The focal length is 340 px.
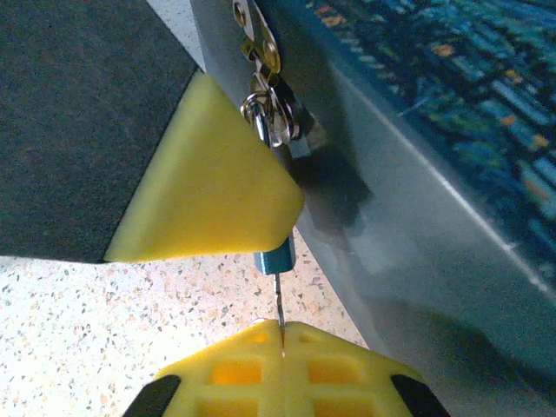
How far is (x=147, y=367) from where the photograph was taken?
0.161m

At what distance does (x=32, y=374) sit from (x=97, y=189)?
0.190m

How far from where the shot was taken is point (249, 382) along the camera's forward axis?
0.074m

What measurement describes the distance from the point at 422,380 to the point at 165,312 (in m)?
0.137

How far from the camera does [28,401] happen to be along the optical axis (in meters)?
0.174

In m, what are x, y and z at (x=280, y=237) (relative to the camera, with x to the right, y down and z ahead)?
(0.000, 0.006, 0.079)

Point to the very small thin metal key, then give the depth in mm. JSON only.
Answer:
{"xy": [276, 258], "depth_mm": 83}

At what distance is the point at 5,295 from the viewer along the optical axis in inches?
8.17

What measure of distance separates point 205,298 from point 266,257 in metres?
0.094

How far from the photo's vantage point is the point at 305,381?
0.204ft

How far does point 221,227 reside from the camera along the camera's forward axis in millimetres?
64

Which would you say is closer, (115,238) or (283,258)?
(115,238)

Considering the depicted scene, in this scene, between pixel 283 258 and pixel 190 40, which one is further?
pixel 190 40

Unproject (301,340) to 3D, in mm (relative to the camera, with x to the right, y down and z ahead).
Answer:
(5, 30, 80)

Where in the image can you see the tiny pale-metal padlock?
(272, 118)

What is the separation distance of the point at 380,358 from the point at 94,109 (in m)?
0.068

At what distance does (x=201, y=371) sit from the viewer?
65mm

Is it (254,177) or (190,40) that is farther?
(190,40)

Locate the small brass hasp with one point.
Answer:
[261,43]

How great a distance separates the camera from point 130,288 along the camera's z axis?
0.593 ft
